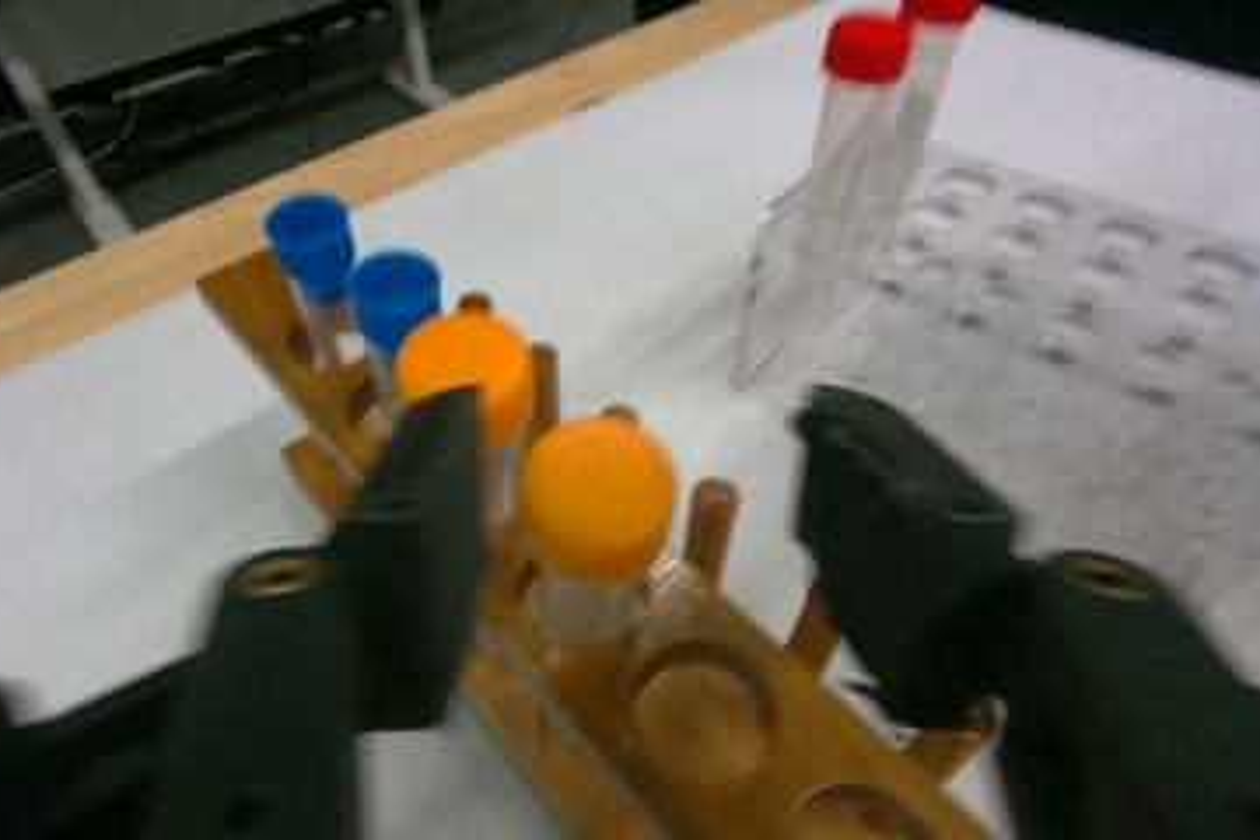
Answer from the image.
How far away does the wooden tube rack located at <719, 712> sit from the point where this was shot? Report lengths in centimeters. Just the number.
12.8

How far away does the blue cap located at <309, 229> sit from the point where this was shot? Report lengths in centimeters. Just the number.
15.1

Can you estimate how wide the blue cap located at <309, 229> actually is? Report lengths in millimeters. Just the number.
14

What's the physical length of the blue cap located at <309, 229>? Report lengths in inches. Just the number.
0.8

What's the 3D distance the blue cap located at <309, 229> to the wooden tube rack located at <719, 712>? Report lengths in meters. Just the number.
0.119

